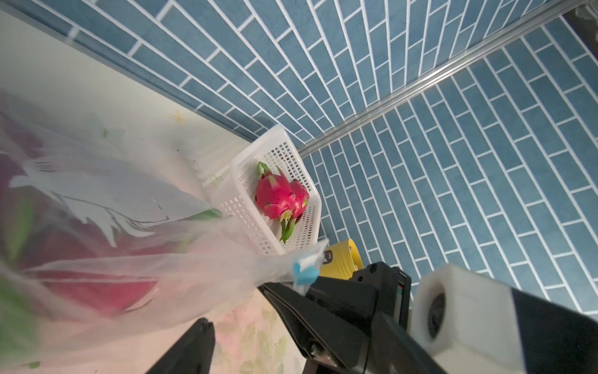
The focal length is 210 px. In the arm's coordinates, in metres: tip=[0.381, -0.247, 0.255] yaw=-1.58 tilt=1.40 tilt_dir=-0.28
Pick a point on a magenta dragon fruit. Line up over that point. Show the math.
Magenta dragon fruit: pixel (281, 198)
Spot straight below the gripper: (69, 371)
Offset right in the picture ≈ 0.178 m
Offset up in the picture ≈ 0.304 m
Picture right, in the arm's axes = (cos(yaw), sin(yaw)) = (cos(-1.58), sin(-1.58)) = (-0.009, -1.000)
Picture up, in the arm's axes = (-sin(yaw), cos(yaw)) = (1.000, -0.009)
Move = offset right × picture right + offset up × picture up = 0.178 × (-0.009, -1.000) + 0.304 × (1.000, -0.009) = (0.302, -0.181) m
New position = tip + move = (0.381, -0.247) + (0.302, -0.181) = (0.683, -0.428) m
Length of the move = √(0.302² + (-0.181)²) = 0.352 m
Lined up before the move (within 0.02 m)? 0.352 ≥ 0.02, so no
